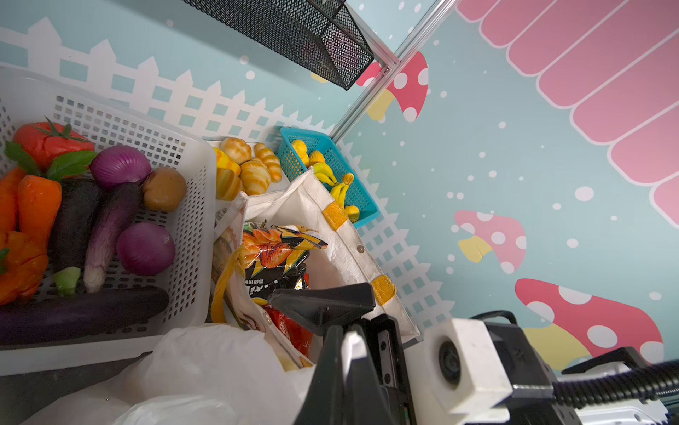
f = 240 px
I want the depth gap: how far behind pixel (335, 357) is pixel (218, 18)? (in inches)
Answer: 8.3
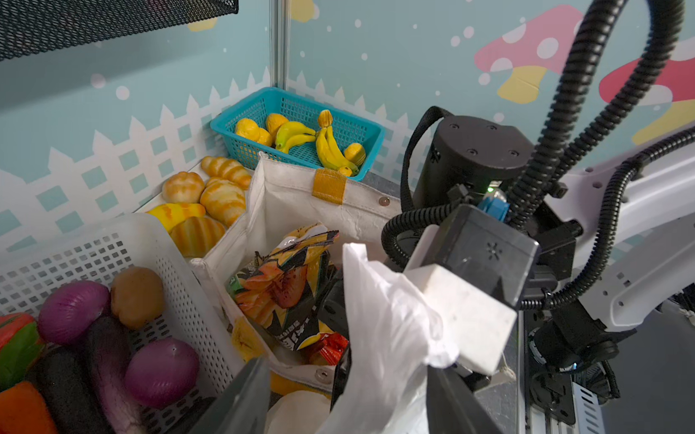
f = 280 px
I want the depth gap: how far behind pixel (435, 272) is pixel (154, 313)? (in inches)
Answer: 11.8
